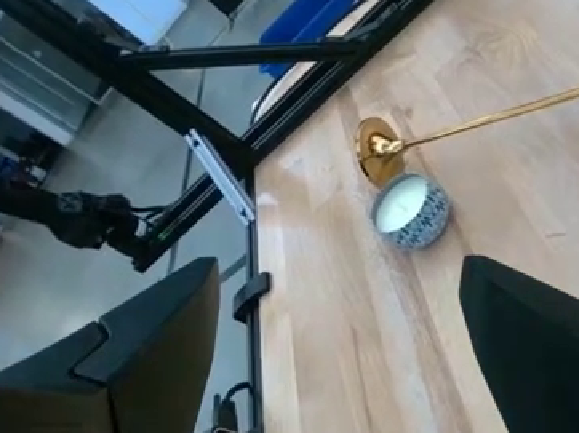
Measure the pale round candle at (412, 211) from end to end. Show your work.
Physical span ~ 5.5 cm
Edge pixels: (392, 241), (431, 183)
Span in pixels = sqrt((431 - 392)**2 + (241 - 183)**2) = 70 px
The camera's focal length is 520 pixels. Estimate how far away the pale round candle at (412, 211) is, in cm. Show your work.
Depth = focal length * physical span / span in pixels = 520 * 5.5 / 70 = 40.9 cm
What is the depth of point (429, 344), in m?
0.364
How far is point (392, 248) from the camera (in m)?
0.444
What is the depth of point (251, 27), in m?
3.866
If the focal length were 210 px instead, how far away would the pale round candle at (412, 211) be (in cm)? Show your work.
Depth = focal length * physical span / span in pixels = 210 * 5.5 / 70 = 16.5 cm
